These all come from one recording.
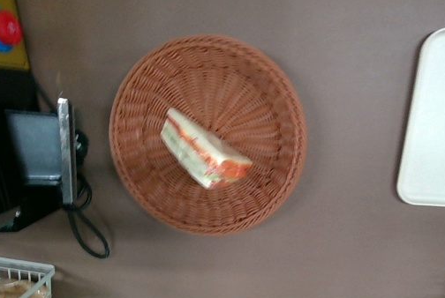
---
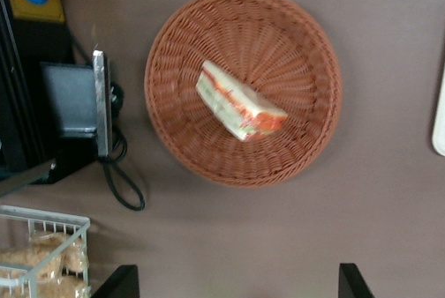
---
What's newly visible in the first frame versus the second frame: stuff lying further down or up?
Up.
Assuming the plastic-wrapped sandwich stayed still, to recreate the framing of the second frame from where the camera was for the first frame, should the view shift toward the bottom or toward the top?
Toward the bottom.
